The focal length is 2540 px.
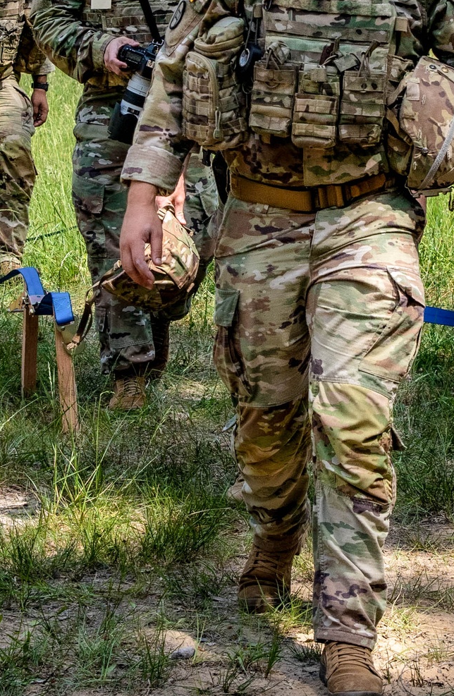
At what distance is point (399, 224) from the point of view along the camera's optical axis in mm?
6318

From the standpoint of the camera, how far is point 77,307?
42.3 ft

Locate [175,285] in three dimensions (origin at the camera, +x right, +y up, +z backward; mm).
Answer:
(-190, 227, -9316)

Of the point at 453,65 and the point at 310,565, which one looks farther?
the point at 310,565

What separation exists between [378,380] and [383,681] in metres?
0.76

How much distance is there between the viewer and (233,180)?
6679 millimetres

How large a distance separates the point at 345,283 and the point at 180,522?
1.90 m

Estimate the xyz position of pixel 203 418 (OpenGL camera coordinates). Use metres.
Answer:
(-0.09, -0.28, -10.18)

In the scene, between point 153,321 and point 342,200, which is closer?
point 342,200

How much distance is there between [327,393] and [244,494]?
3.60 feet

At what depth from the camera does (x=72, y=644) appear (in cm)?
650

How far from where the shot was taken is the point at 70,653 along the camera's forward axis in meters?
6.42

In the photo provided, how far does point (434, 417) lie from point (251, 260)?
3413 mm

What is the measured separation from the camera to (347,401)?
19.2 ft

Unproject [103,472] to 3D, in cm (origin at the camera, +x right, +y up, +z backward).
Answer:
(-42, -42, -858)

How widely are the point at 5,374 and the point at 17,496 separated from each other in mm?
1961

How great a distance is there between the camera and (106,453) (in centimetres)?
852

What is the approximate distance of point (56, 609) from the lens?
7.01m

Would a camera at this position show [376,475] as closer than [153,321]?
Yes

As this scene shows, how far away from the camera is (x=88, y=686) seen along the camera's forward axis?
6.14 m

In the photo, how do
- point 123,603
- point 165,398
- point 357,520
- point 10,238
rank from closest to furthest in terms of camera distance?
point 357,520, point 123,603, point 165,398, point 10,238

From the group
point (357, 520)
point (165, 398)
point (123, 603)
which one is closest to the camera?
point (357, 520)

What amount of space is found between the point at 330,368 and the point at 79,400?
4576mm
